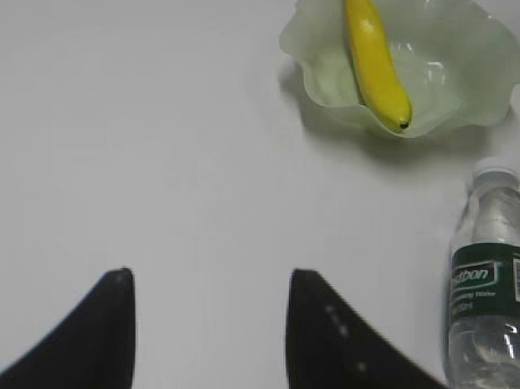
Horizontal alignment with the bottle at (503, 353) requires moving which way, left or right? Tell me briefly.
To bring the tool in line with the bottle at (503, 353), nudge it right.

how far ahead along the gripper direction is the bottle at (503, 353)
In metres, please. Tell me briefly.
The approach-axis offset between the TCP and the bottle at (503, 353) is 0.154 m.

